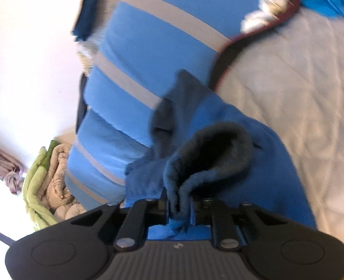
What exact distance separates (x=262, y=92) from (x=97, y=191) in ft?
2.522

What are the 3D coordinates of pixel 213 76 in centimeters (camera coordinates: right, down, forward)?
(8.7, -13.6, 35.2)

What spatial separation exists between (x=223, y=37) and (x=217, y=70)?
76 millimetres

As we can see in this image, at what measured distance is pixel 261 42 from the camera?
0.869 ft

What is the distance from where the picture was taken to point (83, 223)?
68mm

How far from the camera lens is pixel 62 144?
1.103 meters

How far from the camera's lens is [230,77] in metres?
0.316

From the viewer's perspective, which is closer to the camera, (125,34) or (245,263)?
(245,263)

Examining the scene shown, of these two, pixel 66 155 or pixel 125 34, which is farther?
pixel 66 155

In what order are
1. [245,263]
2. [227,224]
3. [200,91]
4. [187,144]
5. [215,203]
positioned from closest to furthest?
1. [245,263]
2. [227,224]
3. [215,203]
4. [187,144]
5. [200,91]

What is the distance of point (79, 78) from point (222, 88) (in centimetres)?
76.7

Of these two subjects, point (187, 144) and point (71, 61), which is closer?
point (187, 144)

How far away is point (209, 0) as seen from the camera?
27.2cm

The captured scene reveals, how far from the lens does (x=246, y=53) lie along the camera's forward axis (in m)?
0.293

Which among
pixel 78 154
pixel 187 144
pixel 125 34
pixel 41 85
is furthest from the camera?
pixel 41 85

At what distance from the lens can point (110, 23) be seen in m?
0.381

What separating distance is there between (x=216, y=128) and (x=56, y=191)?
1.055 m

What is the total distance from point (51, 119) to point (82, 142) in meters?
0.591

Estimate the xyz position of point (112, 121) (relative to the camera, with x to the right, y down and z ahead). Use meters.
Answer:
(-0.194, -0.060, 0.556)

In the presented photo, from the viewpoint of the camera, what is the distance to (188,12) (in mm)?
300

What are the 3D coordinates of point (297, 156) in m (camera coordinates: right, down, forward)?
(0.134, 0.016, 0.155)

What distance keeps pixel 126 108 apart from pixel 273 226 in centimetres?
48.5

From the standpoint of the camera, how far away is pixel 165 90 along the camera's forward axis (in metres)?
0.420
